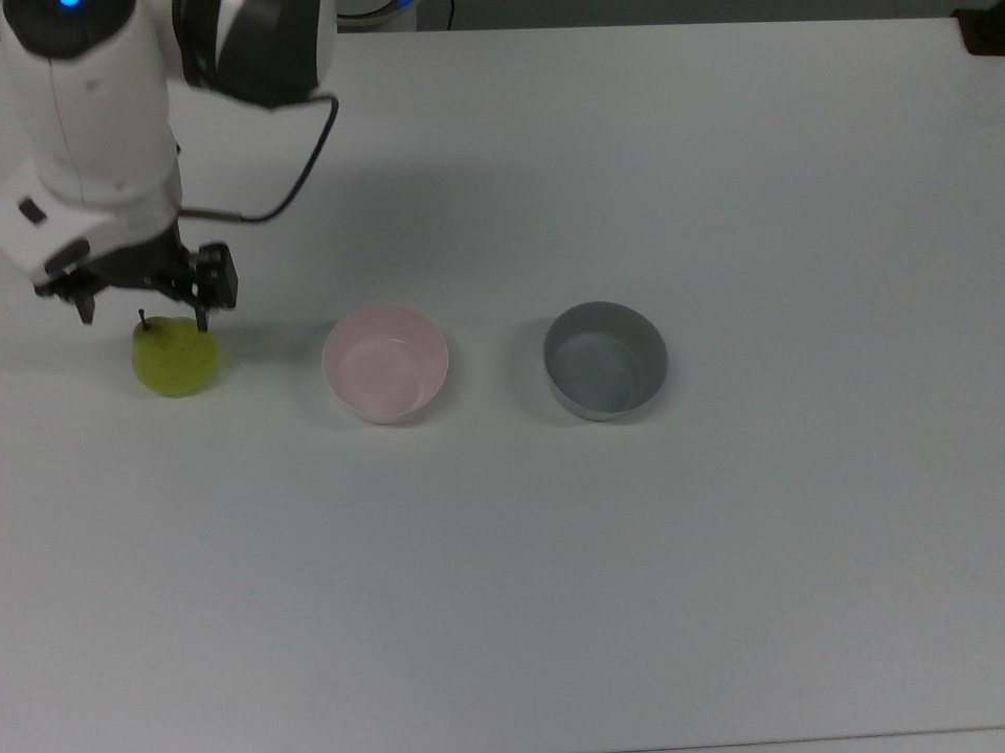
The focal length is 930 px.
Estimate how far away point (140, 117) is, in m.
0.537
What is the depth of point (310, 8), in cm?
56.6
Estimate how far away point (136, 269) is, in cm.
66.6
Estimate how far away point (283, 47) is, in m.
0.565
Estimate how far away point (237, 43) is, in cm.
56.4
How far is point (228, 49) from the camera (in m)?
0.567
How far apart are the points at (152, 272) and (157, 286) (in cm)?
3.8
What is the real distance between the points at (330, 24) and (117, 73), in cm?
14.6
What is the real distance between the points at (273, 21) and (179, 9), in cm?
5.7
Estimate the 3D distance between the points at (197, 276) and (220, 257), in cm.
4.7
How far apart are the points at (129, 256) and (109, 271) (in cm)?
2.7
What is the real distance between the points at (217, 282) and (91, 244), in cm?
13.2
